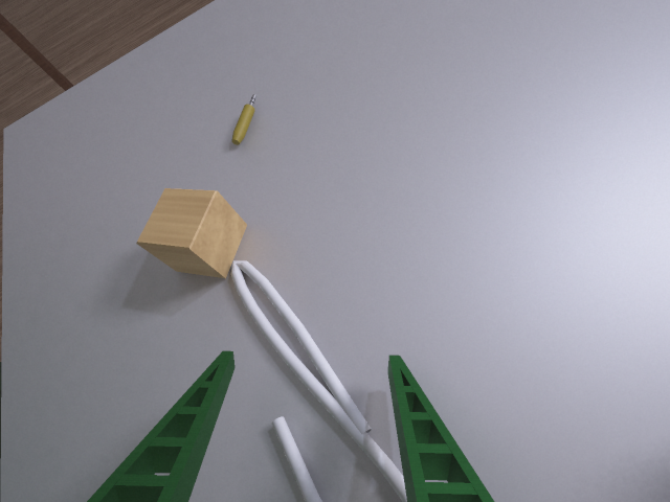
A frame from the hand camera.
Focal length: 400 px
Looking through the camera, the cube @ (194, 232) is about 21 cm away.
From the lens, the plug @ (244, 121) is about 29 cm away.
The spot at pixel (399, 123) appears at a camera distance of 26 cm.
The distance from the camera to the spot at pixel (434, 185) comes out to 23 cm.
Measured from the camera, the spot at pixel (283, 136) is 29 cm away.
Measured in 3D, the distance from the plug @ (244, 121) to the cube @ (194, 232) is 12 cm.
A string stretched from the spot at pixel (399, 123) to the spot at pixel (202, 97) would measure 18 cm.
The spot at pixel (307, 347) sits 20 cm from the camera.
